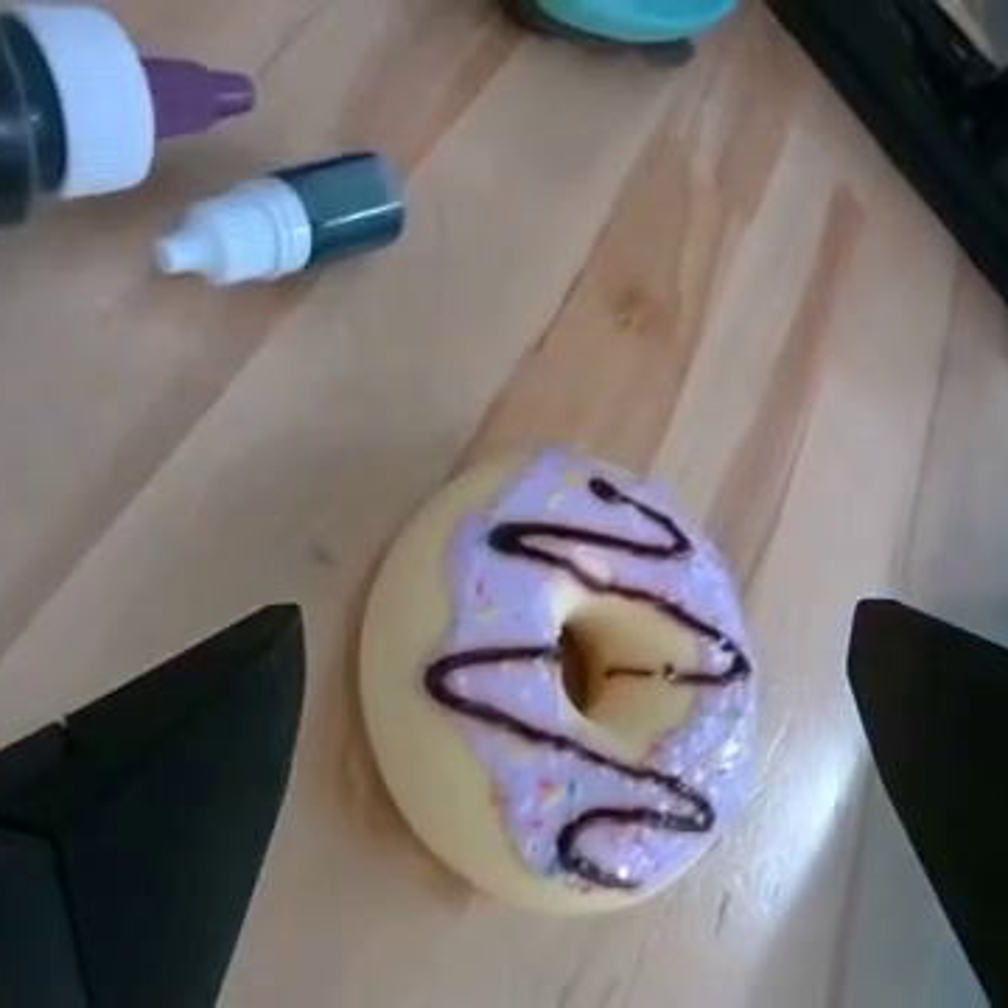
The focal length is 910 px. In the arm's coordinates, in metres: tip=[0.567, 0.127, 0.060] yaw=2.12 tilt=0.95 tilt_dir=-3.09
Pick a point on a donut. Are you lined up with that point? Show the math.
Donut: pixel (555, 648)
Going straight down, the gripper lands at: (443, 708)
Offset right in the image ≈ 0.020 m
Offset up in the image ≈ 0.011 m
Image right, in the arm's axes = (cos(yaw), sin(yaw)) = (cos(2.12), sin(2.12)) = (-0.522, 0.853)
Image up, in the arm's axes = (-sin(yaw), cos(yaw)) = (-0.853, -0.522)
Move = offset right × image right + offset up × image up = 0.020 × (-0.522, 0.853) + 0.011 × (-0.853, -0.522) = (-0.020, 0.011) m
Target = tip + move = (0.567, 0.127) + (-0.020, 0.011) = (0.547, 0.138) m
Length of the move = √((-0.020)² + 0.011²) = 0.023 m
Lined up (within 0.02 m)? 0.023 ≥ 0.02, so no
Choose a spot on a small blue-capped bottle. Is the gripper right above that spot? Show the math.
Small blue-capped bottle: pixel (312, 214)
Going straight down, the gripper lands at: (443, 708)
Offset right in the image ≈ -0.028 m
Offset up in the image ≈ 0.085 m
Image right, in the arm's axes = (cos(yaw), sin(yaw)) = (cos(2.12), sin(2.12)) = (-0.522, 0.853)
Image up, in the arm's axes = (-sin(yaw), cos(yaw)) = (-0.853, -0.522)
Move = offset right × image right + offset up × image up = -0.028 × (-0.522, 0.853) + 0.085 × (-0.853, -0.522) = (-0.058, -0.068) m
Target = tip + move = (0.567, 0.127) + (-0.058, -0.068) = (0.509, 0.059) m
Length of the move = √((-0.058)² + (-0.068)²) = 0.089 m
Lined up (within 0.02 m)? 0.089 ≥ 0.02, so no
